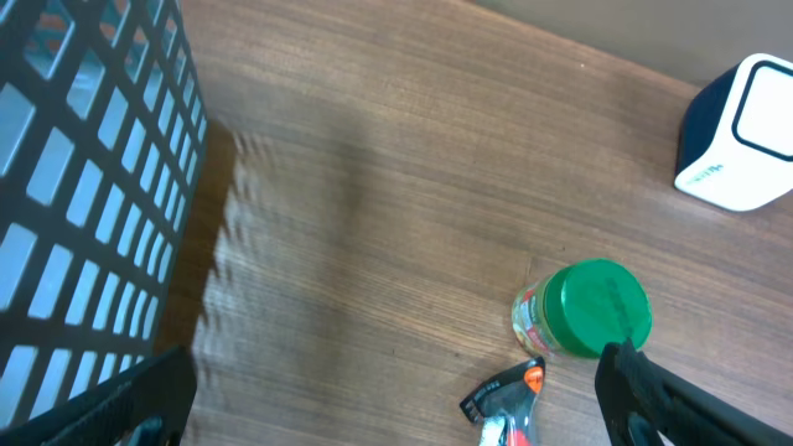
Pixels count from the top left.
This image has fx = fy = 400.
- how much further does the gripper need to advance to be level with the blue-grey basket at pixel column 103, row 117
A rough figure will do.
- Around 4 in forward.
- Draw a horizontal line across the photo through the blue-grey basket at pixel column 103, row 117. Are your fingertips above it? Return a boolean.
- False.
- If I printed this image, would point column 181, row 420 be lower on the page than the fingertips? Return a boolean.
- True.
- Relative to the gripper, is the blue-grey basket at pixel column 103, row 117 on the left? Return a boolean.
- true
